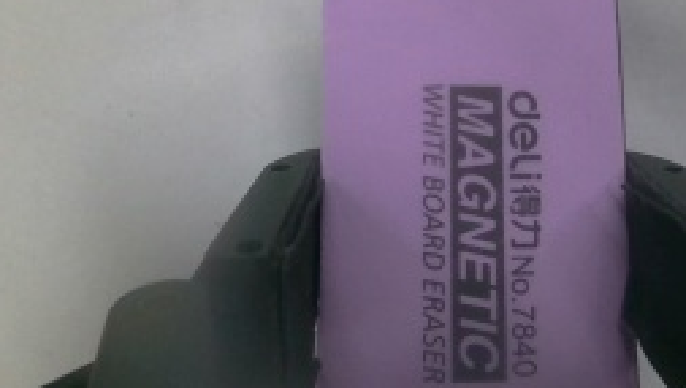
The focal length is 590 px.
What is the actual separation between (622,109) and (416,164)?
3.1cm

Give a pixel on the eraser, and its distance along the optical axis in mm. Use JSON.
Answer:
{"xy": [473, 104], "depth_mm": 82}

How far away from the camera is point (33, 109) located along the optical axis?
144mm

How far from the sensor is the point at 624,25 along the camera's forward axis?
136mm

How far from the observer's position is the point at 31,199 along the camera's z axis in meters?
0.14

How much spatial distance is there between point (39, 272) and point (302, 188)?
0.08 m

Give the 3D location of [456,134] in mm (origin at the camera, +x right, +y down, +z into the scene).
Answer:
(16, -8, 82)

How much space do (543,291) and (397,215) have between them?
0.02 meters

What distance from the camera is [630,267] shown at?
0.08 metres

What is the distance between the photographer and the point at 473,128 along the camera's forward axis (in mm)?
82

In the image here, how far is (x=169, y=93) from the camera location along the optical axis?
0.14m

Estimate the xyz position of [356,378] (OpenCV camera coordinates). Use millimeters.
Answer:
(2, 26, 84)

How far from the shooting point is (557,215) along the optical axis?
8.0cm

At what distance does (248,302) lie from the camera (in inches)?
2.80

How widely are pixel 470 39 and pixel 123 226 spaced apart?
91 mm

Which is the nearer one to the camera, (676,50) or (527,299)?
(527,299)

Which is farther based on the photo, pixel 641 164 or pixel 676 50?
pixel 676 50
